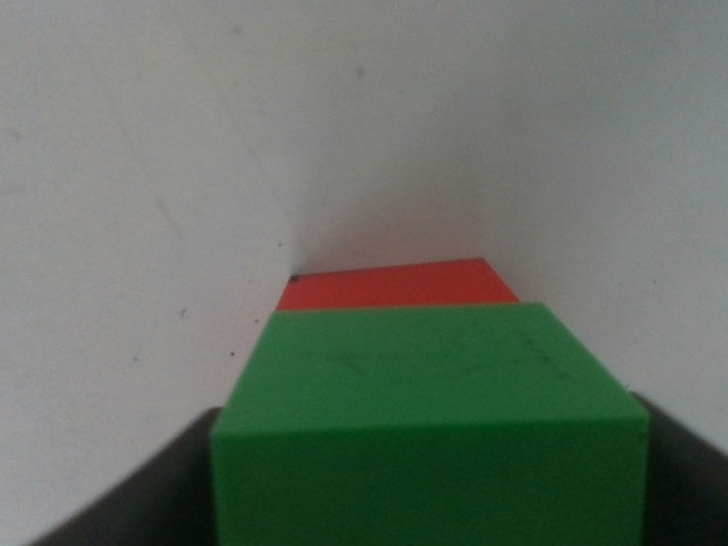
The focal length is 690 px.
From where the camera stands, is the spot at pixel 311,45 or the spot at pixel 261,448 closer? Tell me briefly.
the spot at pixel 261,448
What is the distance between the camera and the spot at pixel 278,328 (mm)? Tell me briefly.
Around 137 millimeters.
Please estimate how far the spot at pixel 147,135 lies from the spot at pixel 593,223. [mm] Tell me briefly.
Approximately 112 millimeters.
What's the z-distance of the spot at pixel 593,223 from the camera (mm)? Tell me briefly.
About 175 millimeters from the camera.
How far does the spot at pixel 311,45 sit from the spot at pixel 261,448 (mm)? Tell me briefly.
108 millimeters or so.
How far is the spot at pixel 147,135 from where the picture was taken (mm)? Tell me briefly.
Its depth is about 170 millimeters.
is the spot at pixel 691,137 closer than 70 millimeters to the camera
no
camera to the spot at pixel 319,284 distance pls
[mm] Tell me briefly.
It's roughly 171 millimeters from the lens.
